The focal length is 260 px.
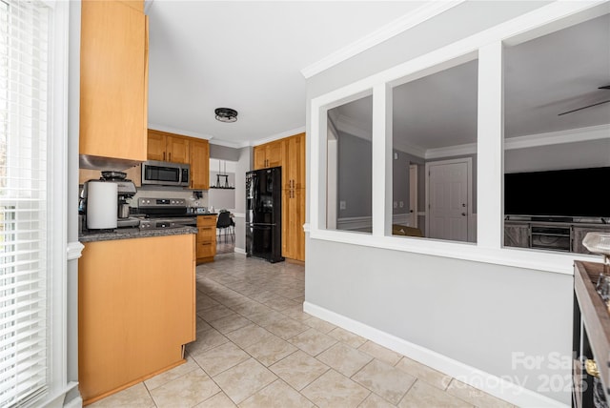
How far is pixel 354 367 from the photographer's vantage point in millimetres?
1818

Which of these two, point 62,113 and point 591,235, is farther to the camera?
point 62,113

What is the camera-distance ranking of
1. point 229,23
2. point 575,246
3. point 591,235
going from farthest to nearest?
point 575,246
point 229,23
point 591,235

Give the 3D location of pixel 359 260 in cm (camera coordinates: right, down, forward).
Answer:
(48, 50, 229)

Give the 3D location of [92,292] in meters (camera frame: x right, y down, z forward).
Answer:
(-1.19, 0.50, 1.47)

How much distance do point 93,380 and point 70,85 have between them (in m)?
1.63

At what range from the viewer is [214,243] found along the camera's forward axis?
5090 millimetres

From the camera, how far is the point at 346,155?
4344 millimetres

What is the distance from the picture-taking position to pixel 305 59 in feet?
8.18

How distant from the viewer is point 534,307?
144 centimetres

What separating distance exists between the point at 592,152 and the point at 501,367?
5.02 meters

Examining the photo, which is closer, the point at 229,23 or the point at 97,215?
the point at 97,215

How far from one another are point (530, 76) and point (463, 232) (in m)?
3.86

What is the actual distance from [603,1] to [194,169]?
5.22 meters

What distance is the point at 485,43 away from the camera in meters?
1.59

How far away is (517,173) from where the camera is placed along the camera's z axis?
5070mm

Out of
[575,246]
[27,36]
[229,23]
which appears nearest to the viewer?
[27,36]

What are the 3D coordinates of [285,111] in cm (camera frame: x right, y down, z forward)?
(-29, -140, 393)

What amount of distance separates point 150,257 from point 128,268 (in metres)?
0.13

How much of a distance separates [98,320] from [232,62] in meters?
2.37

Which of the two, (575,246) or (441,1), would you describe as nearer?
(441,1)

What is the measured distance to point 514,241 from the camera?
502 cm

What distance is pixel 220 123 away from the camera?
178 inches
